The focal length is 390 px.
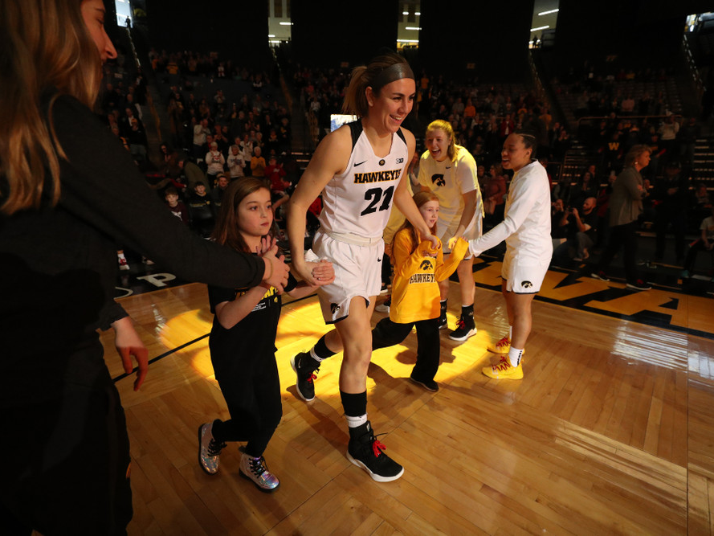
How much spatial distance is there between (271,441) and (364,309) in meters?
1.04

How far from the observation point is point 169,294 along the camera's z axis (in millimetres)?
4849

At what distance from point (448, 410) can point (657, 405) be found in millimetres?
1560

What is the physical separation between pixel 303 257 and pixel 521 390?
2143 millimetres

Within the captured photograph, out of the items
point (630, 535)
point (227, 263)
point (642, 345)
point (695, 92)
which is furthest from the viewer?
point (695, 92)

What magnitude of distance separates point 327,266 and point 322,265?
0.08ft

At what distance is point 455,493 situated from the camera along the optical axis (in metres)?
2.09

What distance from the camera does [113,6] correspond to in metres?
17.3

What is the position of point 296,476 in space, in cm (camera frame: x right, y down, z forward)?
(-34, 116, 217)

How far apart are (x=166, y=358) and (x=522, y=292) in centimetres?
294

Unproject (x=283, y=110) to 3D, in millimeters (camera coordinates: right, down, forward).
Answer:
(-2717, -5830, 14416)

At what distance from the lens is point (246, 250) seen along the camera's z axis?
180 cm

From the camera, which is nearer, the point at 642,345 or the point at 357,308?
the point at 357,308

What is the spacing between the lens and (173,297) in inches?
187

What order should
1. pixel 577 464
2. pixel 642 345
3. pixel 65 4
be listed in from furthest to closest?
pixel 642 345 > pixel 577 464 > pixel 65 4

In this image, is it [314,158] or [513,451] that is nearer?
[314,158]

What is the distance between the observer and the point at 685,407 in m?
2.92

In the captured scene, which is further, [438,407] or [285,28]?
[285,28]

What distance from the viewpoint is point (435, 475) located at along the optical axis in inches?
87.1

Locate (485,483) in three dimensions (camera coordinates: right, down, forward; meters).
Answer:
(0.70, 1.18, 2.17)

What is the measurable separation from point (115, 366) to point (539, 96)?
2046 centimetres

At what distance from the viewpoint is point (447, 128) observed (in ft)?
11.3

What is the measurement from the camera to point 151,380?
9.74ft
